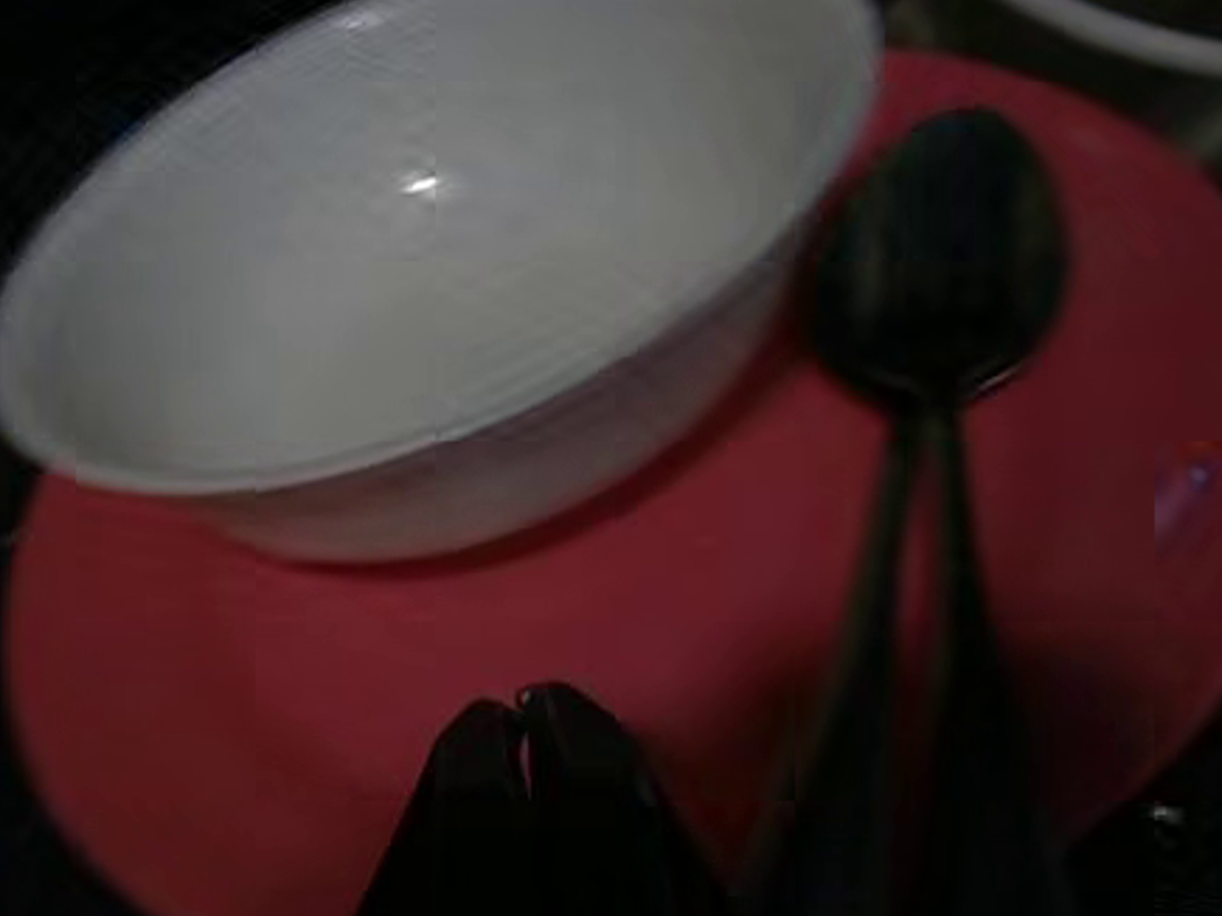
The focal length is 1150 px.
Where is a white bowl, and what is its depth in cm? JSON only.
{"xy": [400, 288], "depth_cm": 24.4}
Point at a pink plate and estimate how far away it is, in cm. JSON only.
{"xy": [226, 709], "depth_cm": 19.3}
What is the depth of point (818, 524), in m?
0.179
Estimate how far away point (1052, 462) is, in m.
0.170
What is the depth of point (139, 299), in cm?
22.6
